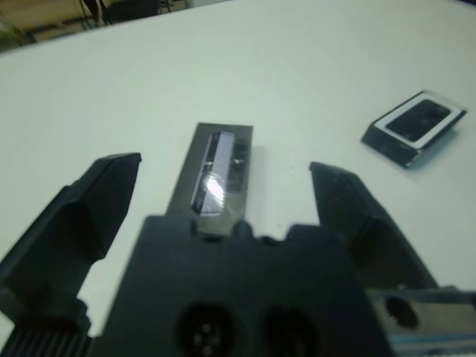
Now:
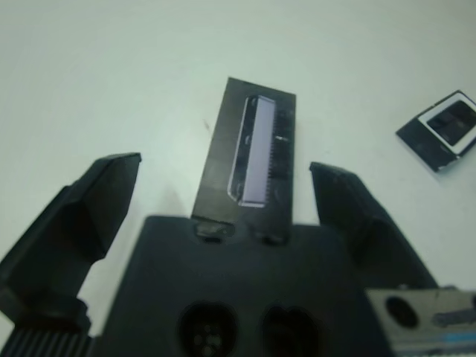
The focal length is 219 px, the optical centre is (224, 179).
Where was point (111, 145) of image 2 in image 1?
hidden
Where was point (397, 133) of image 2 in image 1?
[361, 139]
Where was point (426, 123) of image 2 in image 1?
[384, 126]
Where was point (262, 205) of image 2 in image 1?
[218, 215]
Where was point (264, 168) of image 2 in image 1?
[221, 185]
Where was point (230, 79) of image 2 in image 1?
[199, 124]
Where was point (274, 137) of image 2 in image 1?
[232, 160]
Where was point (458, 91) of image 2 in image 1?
[423, 92]
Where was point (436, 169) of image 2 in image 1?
[405, 166]
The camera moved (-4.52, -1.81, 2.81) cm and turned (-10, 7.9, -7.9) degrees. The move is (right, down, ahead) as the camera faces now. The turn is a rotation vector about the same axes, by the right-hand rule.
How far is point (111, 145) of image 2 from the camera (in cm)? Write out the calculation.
Match in image 1: hidden, so can't triangulate
Depth ≈ 14.9 cm
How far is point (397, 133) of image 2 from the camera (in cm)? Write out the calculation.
Match in image 1: (361, 139)
Lens distortion: small
Without the rotation = (361, 139) rotated by (10, -7.9, 7.9) degrees = (333, 119)
Disparity in x = 333 − 397 = -64 px
Pixels from centre = 333 − 224 = 109 px
Depth = (focal length × move right − pixels from centre × move ahead) / disparity = (219 × (-4.52) − 109 × 2.81) / (-64) = (-989.88 − 306.29) / (-64) = -1296.17 / (-64) = 20.3 cm
